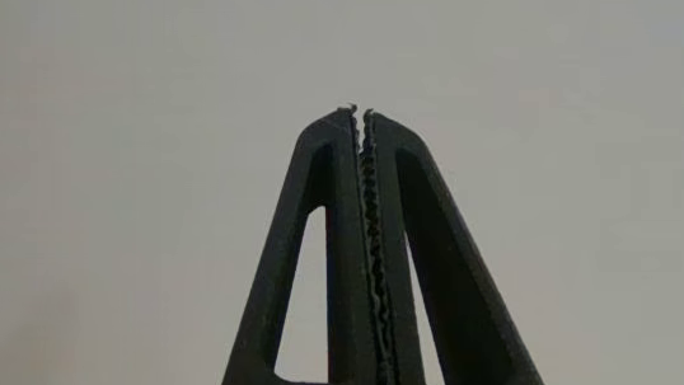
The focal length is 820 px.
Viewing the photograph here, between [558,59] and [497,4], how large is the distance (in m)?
0.031

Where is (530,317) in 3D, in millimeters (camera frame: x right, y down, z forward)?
(87, 58, 393)

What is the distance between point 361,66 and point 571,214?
109 mm

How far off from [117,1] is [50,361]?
0.273 meters

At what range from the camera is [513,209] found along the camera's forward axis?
35.2 centimetres

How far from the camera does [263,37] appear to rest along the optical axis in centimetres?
31.6

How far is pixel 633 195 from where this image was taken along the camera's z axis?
33.7 centimetres

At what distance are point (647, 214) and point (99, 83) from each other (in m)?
0.234

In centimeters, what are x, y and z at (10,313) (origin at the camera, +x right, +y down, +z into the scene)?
(-19.7, 7.2, 47.2)

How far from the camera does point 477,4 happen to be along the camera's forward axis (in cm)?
29.3

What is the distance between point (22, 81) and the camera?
0.351m

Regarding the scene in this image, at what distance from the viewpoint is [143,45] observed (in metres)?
0.328

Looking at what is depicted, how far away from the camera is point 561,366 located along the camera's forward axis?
0.413 metres

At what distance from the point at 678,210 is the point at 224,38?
0.635 feet

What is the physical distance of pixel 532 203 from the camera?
1.146ft

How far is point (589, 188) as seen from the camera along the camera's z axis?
338mm

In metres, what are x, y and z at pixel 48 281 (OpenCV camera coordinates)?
(-0.164, 0.049, 0.444)
